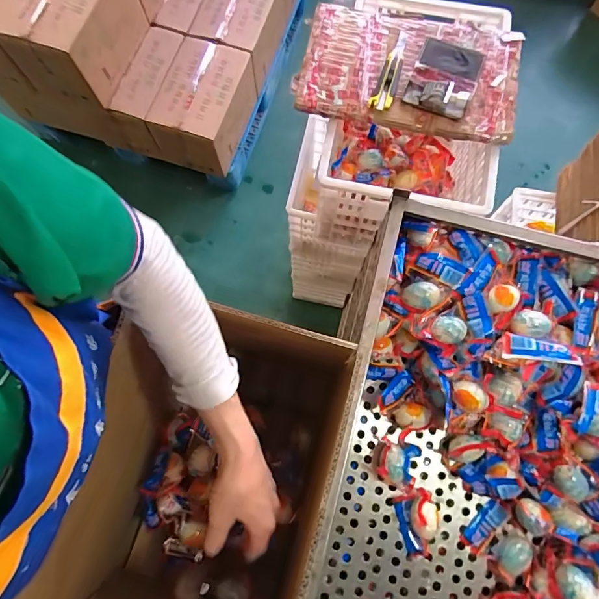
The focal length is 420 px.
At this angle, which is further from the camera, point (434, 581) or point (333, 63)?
point (333, 63)

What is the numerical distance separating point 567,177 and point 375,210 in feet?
1.844

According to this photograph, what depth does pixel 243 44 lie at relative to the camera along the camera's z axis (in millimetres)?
1631

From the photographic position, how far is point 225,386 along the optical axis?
0.406 m

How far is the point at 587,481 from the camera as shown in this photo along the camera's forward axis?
1.926ft

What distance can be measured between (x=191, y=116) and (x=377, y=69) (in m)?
0.894

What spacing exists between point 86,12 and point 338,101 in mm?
1018

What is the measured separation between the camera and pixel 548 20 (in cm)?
203.8

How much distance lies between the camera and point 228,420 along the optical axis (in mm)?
401

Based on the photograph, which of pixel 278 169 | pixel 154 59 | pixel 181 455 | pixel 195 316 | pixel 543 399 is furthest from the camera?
pixel 278 169

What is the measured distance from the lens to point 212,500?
1.331ft

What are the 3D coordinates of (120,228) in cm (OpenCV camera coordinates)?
(-14.4, -5.7, 33.6)

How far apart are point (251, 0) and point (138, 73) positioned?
0.534 meters

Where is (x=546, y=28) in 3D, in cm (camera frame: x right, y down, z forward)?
(121.4, -133.5, 205.4)

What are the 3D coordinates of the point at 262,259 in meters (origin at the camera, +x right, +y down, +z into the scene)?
(-0.153, -0.164, 1.712)

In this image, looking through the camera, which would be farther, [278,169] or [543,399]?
[278,169]

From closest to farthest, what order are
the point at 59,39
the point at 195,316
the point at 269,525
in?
the point at 195,316 → the point at 269,525 → the point at 59,39

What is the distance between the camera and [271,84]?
1.908 meters

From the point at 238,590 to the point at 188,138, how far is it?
4.476 feet

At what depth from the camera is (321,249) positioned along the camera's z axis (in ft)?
3.989

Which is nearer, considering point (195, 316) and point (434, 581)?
point (195, 316)

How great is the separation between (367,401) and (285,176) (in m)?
1.330

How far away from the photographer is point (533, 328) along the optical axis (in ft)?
1.922
